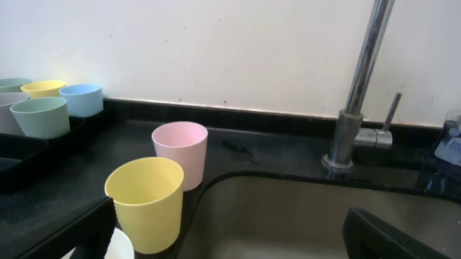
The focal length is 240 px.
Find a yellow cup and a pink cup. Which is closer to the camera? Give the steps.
Yellow cup: at (142, 187), depth ≈ 27.3 cm
Pink cup: at (180, 137), depth ≈ 35.7 cm
Depths: 27.3 < 35.7
Closer to the camera: yellow cup
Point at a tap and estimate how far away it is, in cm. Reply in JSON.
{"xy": [351, 136], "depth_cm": 37.6}
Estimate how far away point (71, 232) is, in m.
0.07
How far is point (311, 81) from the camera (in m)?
0.47
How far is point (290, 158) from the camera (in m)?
0.43
